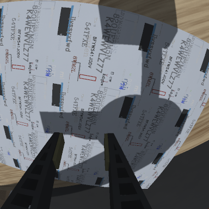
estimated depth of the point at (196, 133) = 140 mm
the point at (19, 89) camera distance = 112 mm
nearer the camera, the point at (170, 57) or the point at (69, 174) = The point at (170, 57)
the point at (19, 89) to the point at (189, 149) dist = 200 mm
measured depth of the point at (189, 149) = 154 mm
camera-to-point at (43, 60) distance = 101 mm
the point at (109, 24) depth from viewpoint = 90 mm
